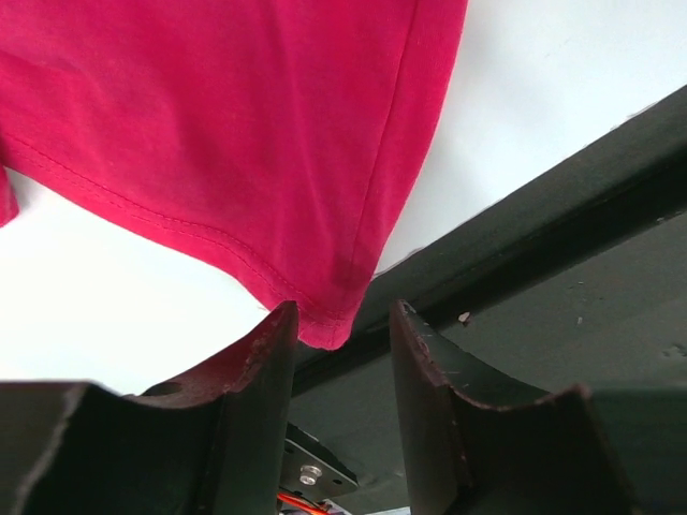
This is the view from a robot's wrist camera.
<question>camera to the magenta shirt at (214,129) distance pls
Report lengths in cm. Use a full sentence.</question>
<answer>The magenta shirt at (214,129) appears at a camera distance of 14.3 centimetres.</answer>
<question>Using depth, how far is the magenta shirt at (214,129) from the spot at pixel (252,47)? Report lengths in cm. Use a full sentence.</question>
<answer>The real-world distance between the magenta shirt at (214,129) and the spot at pixel (252,47) is approximately 3.1 centimetres.</answer>
<question>Which is closer: the spot at pixel (360,280), the spot at pixel (56,204)? Use a full sentence.</question>
<answer>Of the spot at pixel (56,204) and the spot at pixel (360,280), the one nearer the lens is the spot at pixel (360,280).</answer>
<question>Looking at this photo, what's the depth of the spot at pixel (34,231)? Report lengths in cm. Use a full sentence.</question>
<answer>The depth of the spot at pixel (34,231) is 19.7 centimetres.</answer>
<question>Depth of the spot at pixel (298,384) from the viewer? Report lengths in cm. Use a full sentence.</question>
<answer>From where the picture was taken, the spot at pixel (298,384) is about 22.5 centimetres away.</answer>
<question>Say whether the spot at pixel (225,410) sits closer to the lens than the spot at pixel (534,49) does. Return a boolean.</question>
<answer>true</answer>
